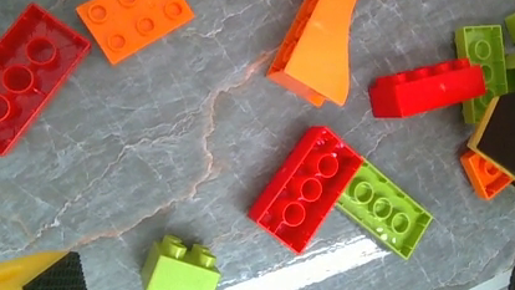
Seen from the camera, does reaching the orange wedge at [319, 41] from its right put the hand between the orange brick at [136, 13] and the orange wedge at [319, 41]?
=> no
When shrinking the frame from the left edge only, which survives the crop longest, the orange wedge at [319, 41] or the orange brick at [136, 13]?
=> the orange wedge
